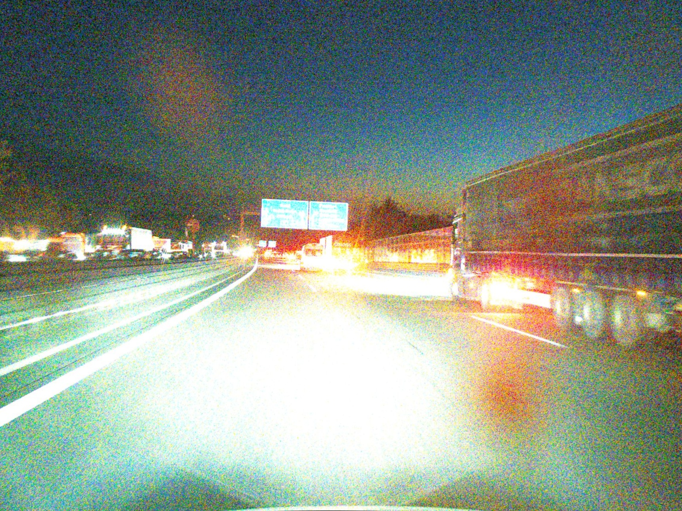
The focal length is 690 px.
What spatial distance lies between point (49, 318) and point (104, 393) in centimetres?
677

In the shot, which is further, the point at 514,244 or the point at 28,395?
the point at 514,244

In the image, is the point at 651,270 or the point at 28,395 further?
the point at 651,270

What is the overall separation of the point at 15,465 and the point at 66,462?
0.36 m

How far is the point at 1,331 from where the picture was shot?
1128 cm

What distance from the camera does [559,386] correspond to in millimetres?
8414

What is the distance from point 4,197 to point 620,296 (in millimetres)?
69449

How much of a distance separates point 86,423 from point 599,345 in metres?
9.31

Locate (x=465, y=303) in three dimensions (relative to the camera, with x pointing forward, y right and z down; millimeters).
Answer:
(23271, 4185, 1546)

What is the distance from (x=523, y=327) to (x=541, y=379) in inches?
268

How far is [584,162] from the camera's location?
14.1 m

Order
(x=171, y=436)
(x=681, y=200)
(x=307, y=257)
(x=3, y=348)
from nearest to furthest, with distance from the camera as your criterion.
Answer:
(x=171, y=436)
(x=3, y=348)
(x=681, y=200)
(x=307, y=257)

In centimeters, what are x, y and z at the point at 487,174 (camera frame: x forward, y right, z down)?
(2082, 442, -232)

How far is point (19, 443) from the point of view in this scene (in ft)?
18.1

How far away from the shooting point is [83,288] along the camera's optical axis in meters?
13.2

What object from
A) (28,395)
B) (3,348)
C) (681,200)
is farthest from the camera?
(681,200)

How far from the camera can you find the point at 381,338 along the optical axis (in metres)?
13.1

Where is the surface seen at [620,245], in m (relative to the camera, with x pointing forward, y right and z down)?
(12.56, 5.07, -0.16)

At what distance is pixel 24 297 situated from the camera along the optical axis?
10249 mm

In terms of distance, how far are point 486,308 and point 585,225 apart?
739cm

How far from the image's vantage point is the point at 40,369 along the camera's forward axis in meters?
8.97

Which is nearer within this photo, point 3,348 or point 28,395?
point 28,395

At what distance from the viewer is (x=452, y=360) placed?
10.3 m
